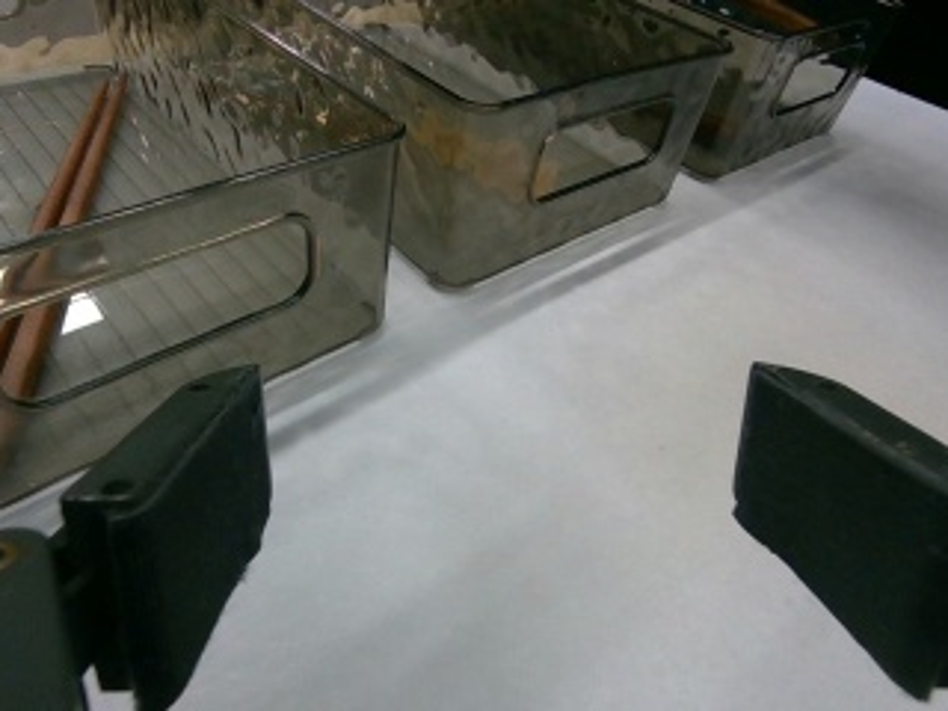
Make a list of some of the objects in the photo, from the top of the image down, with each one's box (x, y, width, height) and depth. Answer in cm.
1. transparent gray plastic bin: [237, 0, 489, 287]; 21.7 cm
2. transparent gray plastic bin: [643, 0, 258, 178]; 32.4 cm

